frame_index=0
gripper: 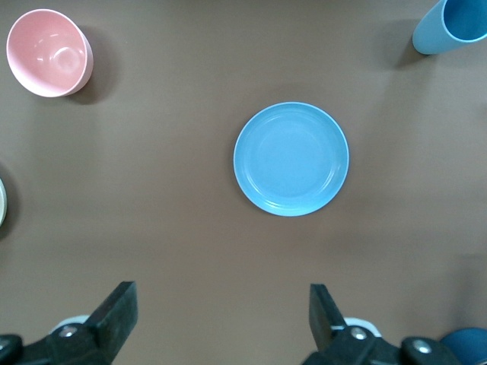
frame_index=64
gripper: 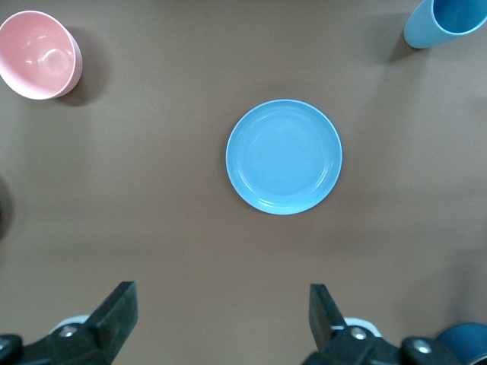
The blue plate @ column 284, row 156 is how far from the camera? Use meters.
0.526m
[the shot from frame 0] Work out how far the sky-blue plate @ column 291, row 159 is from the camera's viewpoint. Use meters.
0.530m
